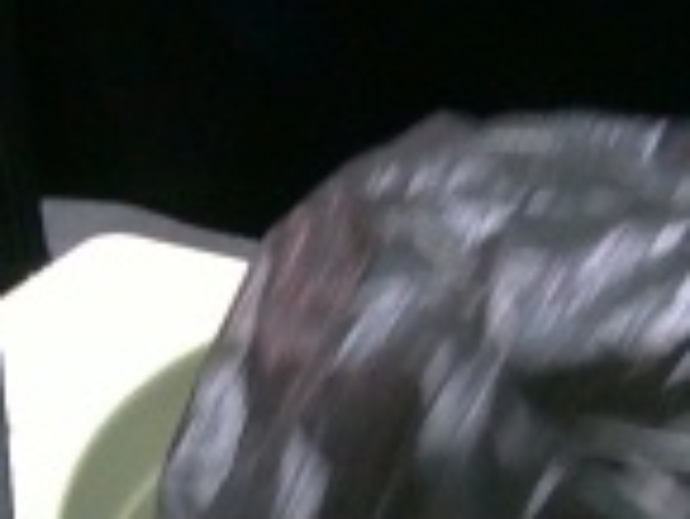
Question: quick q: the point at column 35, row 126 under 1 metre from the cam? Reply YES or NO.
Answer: NO

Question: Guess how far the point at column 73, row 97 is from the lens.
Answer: 1.66 metres.

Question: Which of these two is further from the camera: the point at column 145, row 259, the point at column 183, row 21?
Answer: It's the point at column 183, row 21.

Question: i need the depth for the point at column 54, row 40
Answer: 1.63 metres, roughly.

